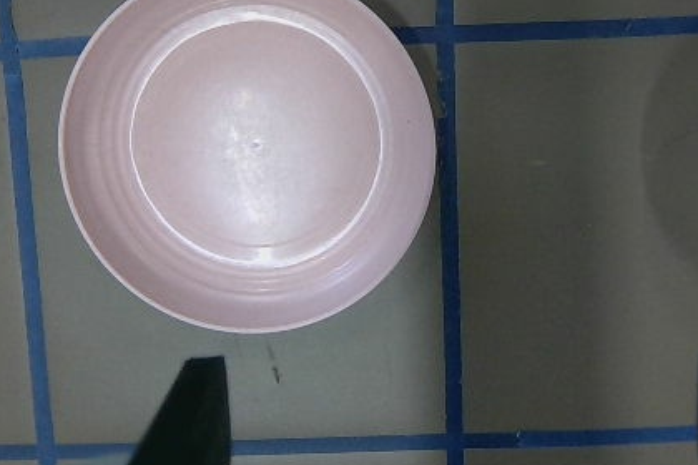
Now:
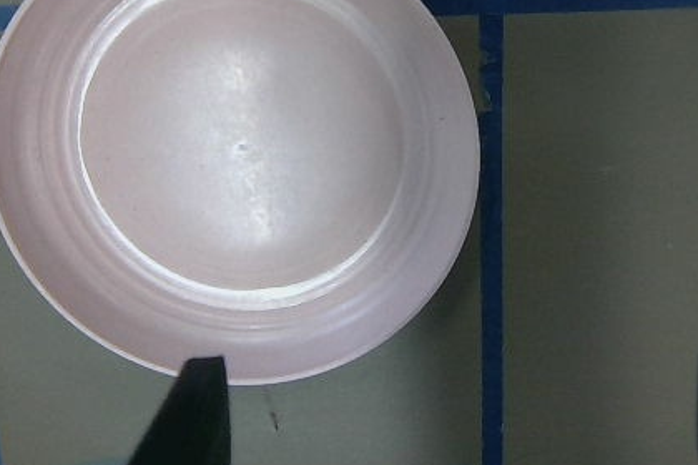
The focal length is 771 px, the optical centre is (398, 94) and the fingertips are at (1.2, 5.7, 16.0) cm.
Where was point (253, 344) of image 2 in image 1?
[261, 302]
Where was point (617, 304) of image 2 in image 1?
[550, 274]
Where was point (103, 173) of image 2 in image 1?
[148, 166]
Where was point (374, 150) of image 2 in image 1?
[357, 147]
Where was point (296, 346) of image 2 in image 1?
[295, 303]
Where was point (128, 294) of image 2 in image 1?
[164, 263]
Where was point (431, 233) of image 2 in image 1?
[400, 211]
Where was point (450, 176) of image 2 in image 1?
[415, 166]
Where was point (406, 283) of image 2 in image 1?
[381, 251]
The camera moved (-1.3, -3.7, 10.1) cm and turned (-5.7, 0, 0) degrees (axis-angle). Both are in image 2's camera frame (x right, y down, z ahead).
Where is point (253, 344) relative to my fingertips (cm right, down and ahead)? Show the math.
In image 1: (261, 302)
Lens distortion: small
With the camera's turn undone = (261, 302) rotated by (5.7, 0, 0) degrees = (264, 222)
Parallax in y = 222 - 344 = -122 px
Pixels from centre = 222 - 94 = 128 px
Depth = (focal length * move down - pixels from centre * move ahead) / parallax = (771 * (-3.7) - 128 * 10.1) / (-122) = (-2852.7 - 1292.8) / (-122) = -4145.5 / (-122) = 34.0 cm
Right of the camera = (x - centre x) * depth / focal length = (253 - 398) * 34.0 / 771 = -6.4 cm
Down from the camera = (y - centre y) * depth / focal length = (344 - 94) * 34.0 / 771 = 11.0 cm
Offset = (right, down, depth) - fingertips = (-6.4, 11.0, 34.0) - (1.2, 5.7, 16.0) = (-7.6, 5.3, 18.0) cm
If I closed now, would that point be between the fingertips? no
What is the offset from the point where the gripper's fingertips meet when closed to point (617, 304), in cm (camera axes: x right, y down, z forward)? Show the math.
In image 1: (550, 274)
Lens distortion: small
With the camera's turn undone = (550, 274) rotated by (5.7, 0, 0) degrees = (547, 195)
Parallax in y = 195 - 304 = -109 px
Pixels from centre = 195 - 94 = 101 px
Depth = (focal length * move down - pixels from centre * move ahead) / parallax = (771 * (-3.7) - 101 * 10.1) / (-109) = (-2852.7 - 1020.1) / (-109) = -3872.8 / (-109) = 35.5 cm
Right of the camera = (x - centre x) * depth / focal length = (617 - 398) * 35.5 / 771 = 10.1 cm
Down from the camera = (y - centre y) * depth / focal length = (304 - 94) * 35.5 / 771 = 9.7 cm
Offset = (right, down, depth) - fingertips = (10.1, 9.7, 35.5) - (1.2, 5.7, 16.0) = (8.9, 4.0, 19.5) cm
If I closed now, would that point be between the fingertips? no
